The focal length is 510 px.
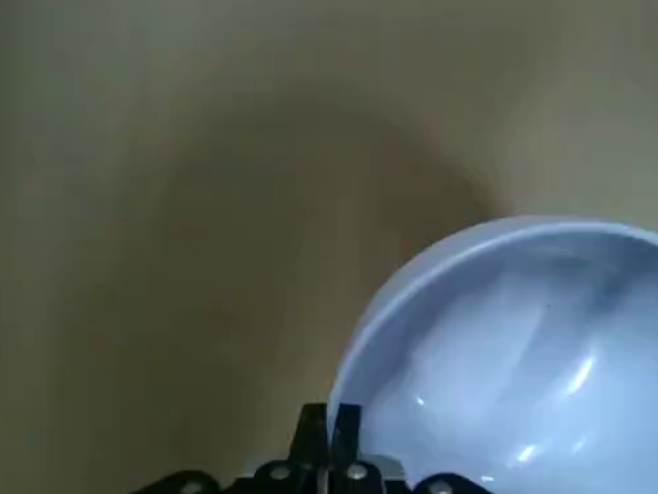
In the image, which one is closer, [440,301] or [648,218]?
[440,301]

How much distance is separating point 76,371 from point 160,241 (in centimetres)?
6.9

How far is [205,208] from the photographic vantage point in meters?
0.20

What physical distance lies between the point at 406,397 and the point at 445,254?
63 millimetres

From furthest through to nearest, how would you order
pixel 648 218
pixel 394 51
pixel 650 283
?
1. pixel 648 218
2. pixel 394 51
3. pixel 650 283

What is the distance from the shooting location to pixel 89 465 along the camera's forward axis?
9.16 inches

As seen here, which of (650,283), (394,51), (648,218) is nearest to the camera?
(650,283)

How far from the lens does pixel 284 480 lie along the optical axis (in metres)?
0.10

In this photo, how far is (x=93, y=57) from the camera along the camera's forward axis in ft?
0.61

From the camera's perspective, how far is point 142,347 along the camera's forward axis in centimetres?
21.8

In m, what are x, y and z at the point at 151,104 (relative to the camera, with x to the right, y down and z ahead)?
(-0.065, -0.052, 0.192)

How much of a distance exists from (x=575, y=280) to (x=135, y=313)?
168 millimetres

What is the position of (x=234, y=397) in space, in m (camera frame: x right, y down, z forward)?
(-0.042, 0.067, 0.227)

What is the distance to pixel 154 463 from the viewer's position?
234 mm

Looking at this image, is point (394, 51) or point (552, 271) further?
point (394, 51)

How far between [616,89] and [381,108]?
0.10 meters

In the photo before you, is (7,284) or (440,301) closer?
(440,301)

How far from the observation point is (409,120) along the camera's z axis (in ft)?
0.65

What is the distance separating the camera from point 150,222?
0.20 meters

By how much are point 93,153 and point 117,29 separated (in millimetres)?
45

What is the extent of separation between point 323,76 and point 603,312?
12.7 centimetres

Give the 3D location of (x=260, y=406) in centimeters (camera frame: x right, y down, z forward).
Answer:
(-3.1, 7.2, 22.9)

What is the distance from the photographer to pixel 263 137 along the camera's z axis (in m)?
0.20
